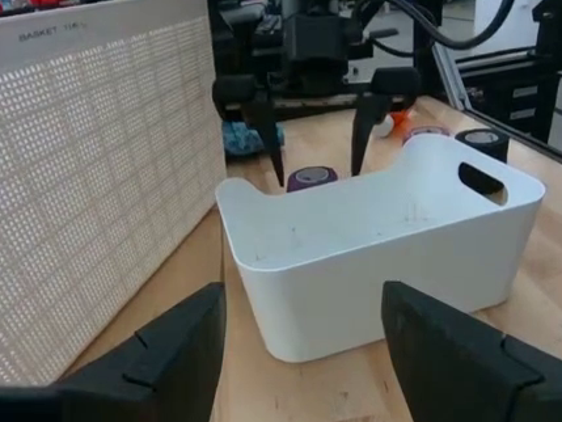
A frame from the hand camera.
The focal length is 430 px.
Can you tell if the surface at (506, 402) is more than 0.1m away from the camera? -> no
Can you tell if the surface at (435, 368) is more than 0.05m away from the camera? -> yes
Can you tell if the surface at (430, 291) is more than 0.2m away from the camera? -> yes
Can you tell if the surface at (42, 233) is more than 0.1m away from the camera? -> yes
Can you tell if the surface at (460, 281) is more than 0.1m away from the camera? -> yes
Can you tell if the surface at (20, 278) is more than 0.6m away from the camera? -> no
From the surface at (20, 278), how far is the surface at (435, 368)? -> 0.248m
